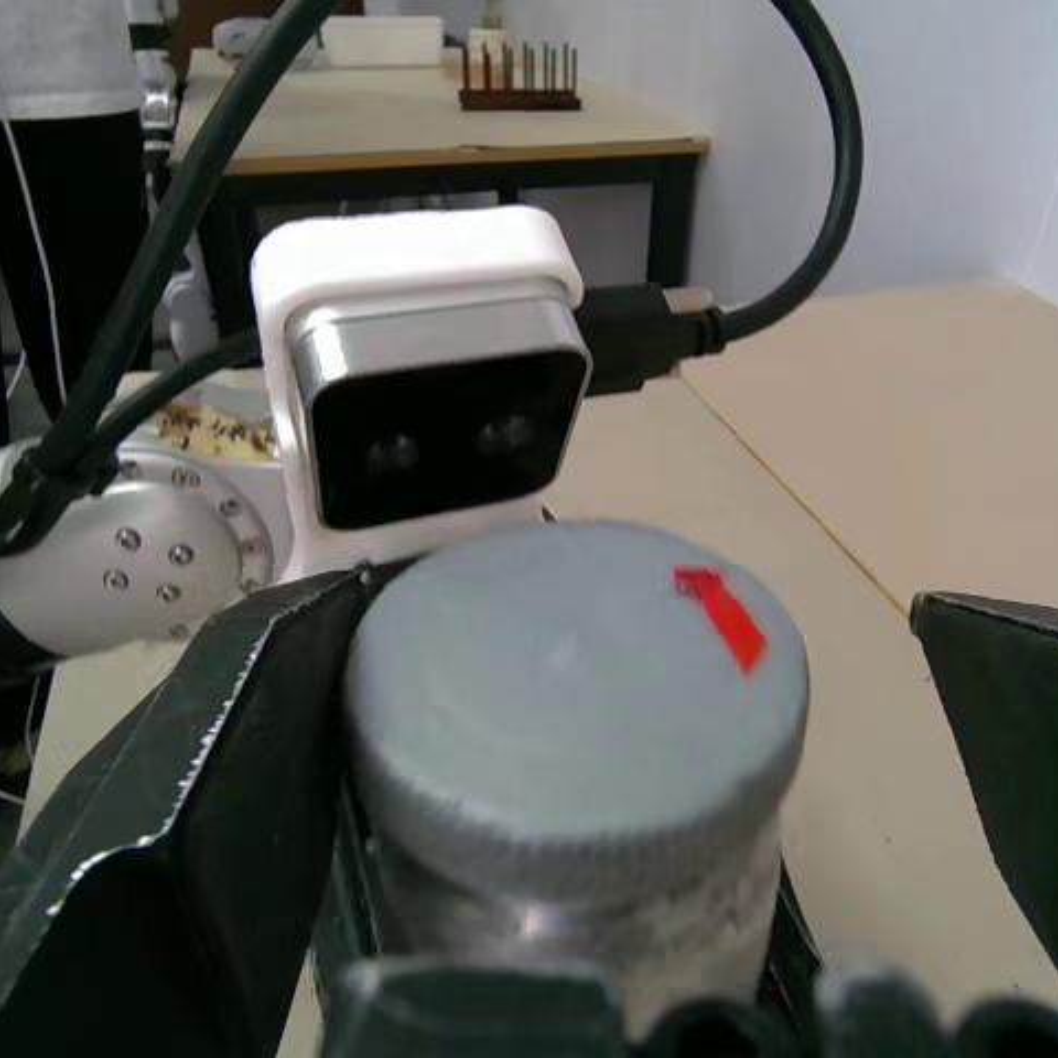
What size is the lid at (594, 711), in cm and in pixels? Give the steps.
Actual size ≈ 4.3 cm
Edge pixels: (347, 711), (805, 711)
Size in pixels = 805 - 347 = 458 px
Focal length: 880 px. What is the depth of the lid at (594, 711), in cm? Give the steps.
Depth = focal length · actual size / size in pixels = 880 · 4.3 / 458 = 8.3 cm
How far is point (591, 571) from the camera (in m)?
0.096
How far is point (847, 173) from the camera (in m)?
0.147
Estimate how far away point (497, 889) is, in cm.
7.1
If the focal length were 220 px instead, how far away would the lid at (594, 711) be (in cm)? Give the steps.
Depth = focal length · actual size / size in pixels = 220 · 4.3 / 458 = 2.1 cm
